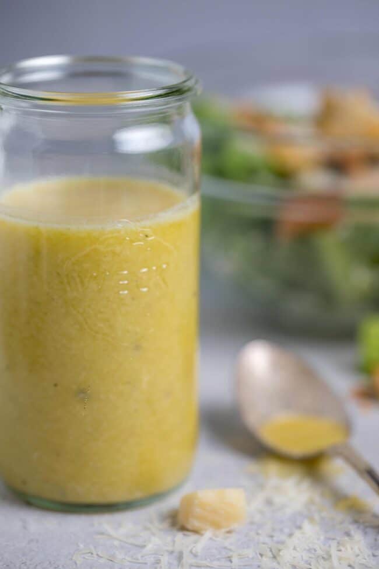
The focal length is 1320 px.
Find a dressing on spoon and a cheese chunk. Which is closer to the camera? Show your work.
Dressing on spoon: pixel (302, 433), depth ≈ 45.7 cm
Cheese chunk: pixel (212, 509), depth ≈ 40.2 cm
Compare the depths: 40.2 < 45.7
Answer: cheese chunk
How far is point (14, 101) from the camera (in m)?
0.389
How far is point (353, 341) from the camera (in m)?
0.541
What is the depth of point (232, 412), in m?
0.482
